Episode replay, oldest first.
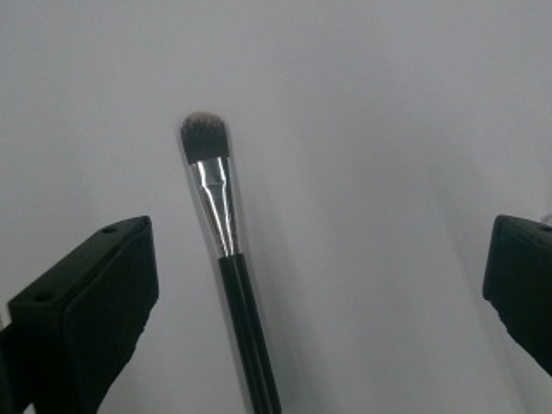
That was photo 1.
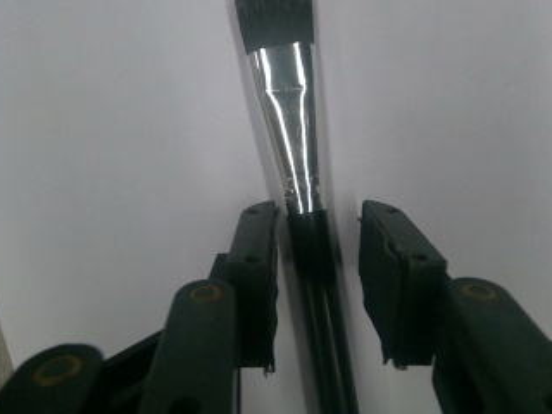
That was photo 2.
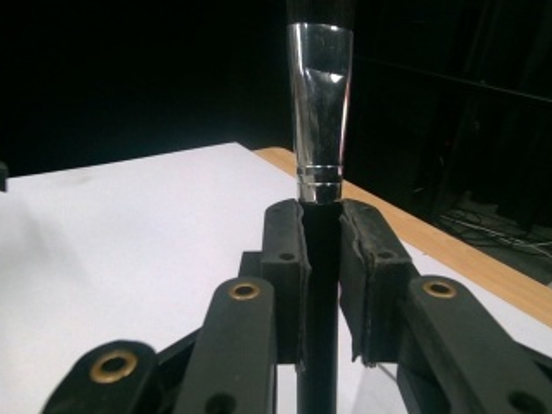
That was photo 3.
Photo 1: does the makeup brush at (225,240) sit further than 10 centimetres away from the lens Yes.
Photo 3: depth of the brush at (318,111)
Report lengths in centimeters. Approximately 8.6 centimetres.
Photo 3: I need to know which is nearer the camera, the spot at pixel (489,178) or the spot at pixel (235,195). The spot at pixel (235,195).
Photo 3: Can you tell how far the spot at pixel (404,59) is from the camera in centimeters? Approximately 153.3 centimetres.
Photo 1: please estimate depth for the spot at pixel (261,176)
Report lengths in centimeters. Approximately 18.5 centimetres.
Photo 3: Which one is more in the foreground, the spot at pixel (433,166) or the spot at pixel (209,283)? The spot at pixel (209,283).
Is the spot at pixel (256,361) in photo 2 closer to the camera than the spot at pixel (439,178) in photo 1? Yes.
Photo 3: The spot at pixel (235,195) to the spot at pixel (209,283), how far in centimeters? Approximately 17.9 centimetres.
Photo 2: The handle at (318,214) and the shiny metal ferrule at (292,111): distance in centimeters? Approximately 2.6 centimetres.
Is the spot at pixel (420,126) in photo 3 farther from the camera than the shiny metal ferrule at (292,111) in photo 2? Yes.
